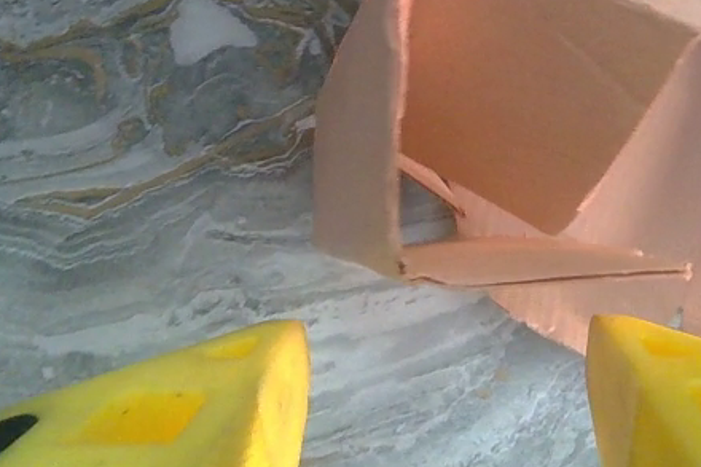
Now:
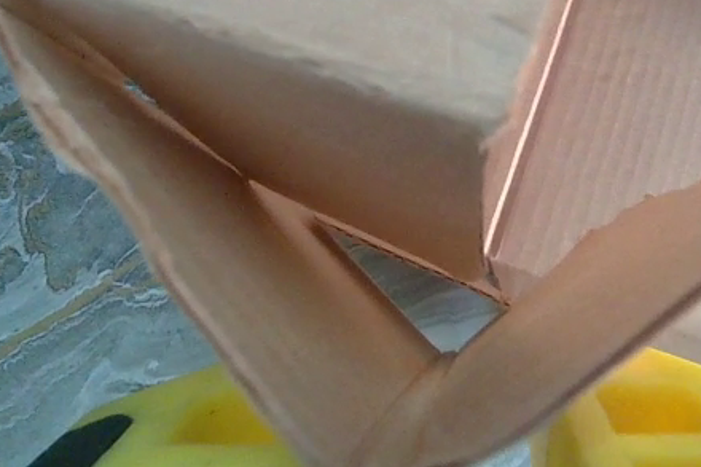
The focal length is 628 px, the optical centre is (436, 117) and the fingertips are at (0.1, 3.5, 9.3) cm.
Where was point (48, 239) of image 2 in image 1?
[166, 115]
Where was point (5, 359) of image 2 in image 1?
[130, 202]
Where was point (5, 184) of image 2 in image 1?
[135, 67]
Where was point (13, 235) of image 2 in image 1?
[139, 107]
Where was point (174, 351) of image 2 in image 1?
[258, 213]
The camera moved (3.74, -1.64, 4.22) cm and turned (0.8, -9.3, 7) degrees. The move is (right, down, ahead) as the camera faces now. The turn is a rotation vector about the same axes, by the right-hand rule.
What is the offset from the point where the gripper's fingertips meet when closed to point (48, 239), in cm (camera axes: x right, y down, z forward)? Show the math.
In image 1: (166, 115)
Lens distortion: small
Corrected for the turn = (166, 115) rotated by (-0.8, 9.3, -7) degrees = (282, 149)
Disparity in x = 282 − 48 = 234 px
Pixels from centre = 282 − 436 = -154 px
Depth = (focal length × move right − pixels from centre × move ahead) ÷ disparity = (628 × 3.74 − (-154) × 4.22) ÷ 234 = (2348.72 − (-649.88)) ÷ 234 = 2998.6 ÷ 234 = 12.8 cm
Right of the camera = (x − centre x) × depth ÷ focal length = (48 − 436) × 12.8 ÷ 628 = -7.9 cm
Down from the camera = (y − centre y) × depth ÷ focal length = (239 − 117) × 12.8 ÷ 628 = 2.5 cm
Offset = (right, down, depth) − fingertips = (-7.9, 2.5, 12.8) − (0.1, 3.5, 9.3) = (-8.0, -1.0, 3.5) cm
Is that point where the fingertips would close? no
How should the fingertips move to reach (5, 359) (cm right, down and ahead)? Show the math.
In image 1: (130, 202)
Lens distortion: small
Corrected for the turn = (130, 202) rotated by (-0.8, 9.3, -7) degrees = (259, 234)
Disparity in x = 259 − 5 = 254 px
Pixels from centre = 259 − 436 = -177 px
Depth = (focal length × move right − pixels from centre × move ahead) ÷ disparity = (628 × 3.74 − (-177) × 4.22) ÷ 254 = (2348.72 − (-746.94)) ÷ 254 = 3095.66 ÷ 254 = 12.2 cm
Right of the camera ≈ -8.5 cm
Down from the camera ≈ 4.8 cm
Offset = (right, down, depth) − fingertips = (-8.5, 4.8, 12.2) − (0.1, 3.5, 9.3) = (-8.6, 1.3, 2.9) cm
Is that point where the fingertips would close? no
